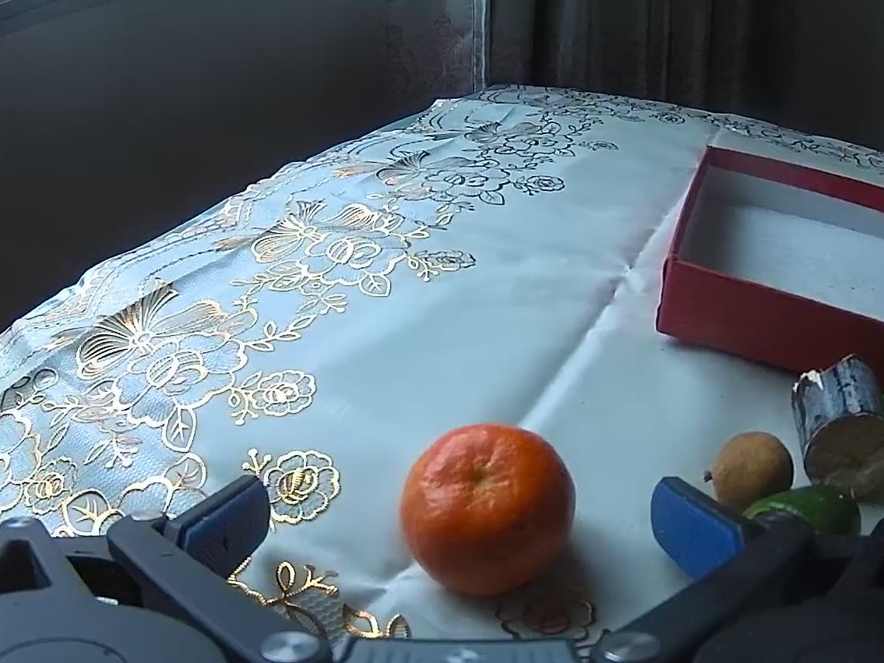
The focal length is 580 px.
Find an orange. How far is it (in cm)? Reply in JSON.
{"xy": [487, 498], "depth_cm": 13.4}
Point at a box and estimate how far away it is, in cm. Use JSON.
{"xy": [790, 266], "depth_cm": 27.6}
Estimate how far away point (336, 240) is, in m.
0.315
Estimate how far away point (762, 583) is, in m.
0.072
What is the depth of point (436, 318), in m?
0.251
